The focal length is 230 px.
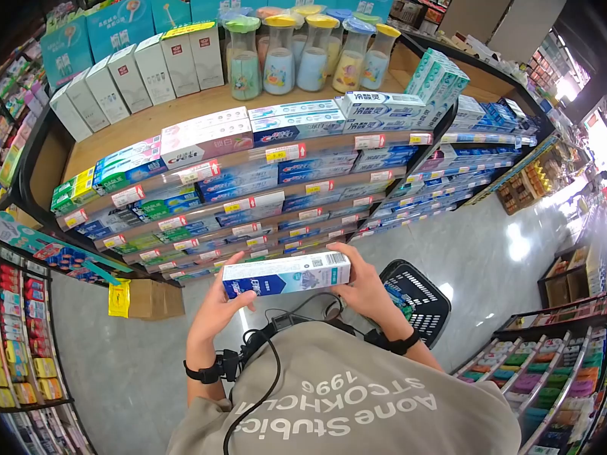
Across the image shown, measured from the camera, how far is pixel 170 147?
0.409 meters

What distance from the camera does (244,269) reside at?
379mm

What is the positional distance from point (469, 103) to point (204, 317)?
923mm

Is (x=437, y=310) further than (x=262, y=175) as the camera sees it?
Yes

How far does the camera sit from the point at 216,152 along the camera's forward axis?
0.461m

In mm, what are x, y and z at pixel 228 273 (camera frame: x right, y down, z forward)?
(-127, 77, 378)

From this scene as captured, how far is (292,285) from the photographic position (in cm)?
38.7

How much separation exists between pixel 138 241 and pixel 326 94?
0.795 metres

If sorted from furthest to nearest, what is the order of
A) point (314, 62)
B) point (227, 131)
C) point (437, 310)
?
point (437, 310), point (314, 62), point (227, 131)

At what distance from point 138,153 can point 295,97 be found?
1.382 feet

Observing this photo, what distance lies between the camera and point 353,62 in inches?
19.71

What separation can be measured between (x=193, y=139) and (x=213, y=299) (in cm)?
31.6

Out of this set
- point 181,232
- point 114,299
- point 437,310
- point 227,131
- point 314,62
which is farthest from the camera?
point 437,310

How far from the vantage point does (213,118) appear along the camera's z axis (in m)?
0.446

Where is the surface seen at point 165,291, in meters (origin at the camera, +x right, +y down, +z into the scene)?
(-0.816, 0.376, 1.170)

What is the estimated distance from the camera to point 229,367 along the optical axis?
0.378 metres

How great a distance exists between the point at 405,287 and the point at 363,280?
1285 mm

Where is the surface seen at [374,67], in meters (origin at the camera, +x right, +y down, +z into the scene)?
(0.208, -0.474, 0.545)

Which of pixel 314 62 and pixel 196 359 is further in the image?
pixel 314 62

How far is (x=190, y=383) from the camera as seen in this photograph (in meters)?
0.329

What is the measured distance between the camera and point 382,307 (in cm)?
37.6

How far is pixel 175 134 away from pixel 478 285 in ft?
7.880
